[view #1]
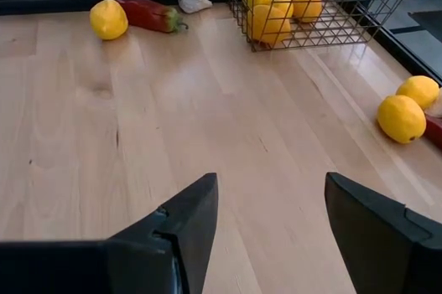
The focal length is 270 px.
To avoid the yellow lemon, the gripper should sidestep right.
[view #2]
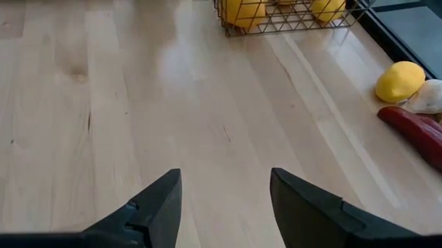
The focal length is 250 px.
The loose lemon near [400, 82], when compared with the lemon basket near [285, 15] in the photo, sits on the right.
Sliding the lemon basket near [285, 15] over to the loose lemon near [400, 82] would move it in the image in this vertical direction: down.
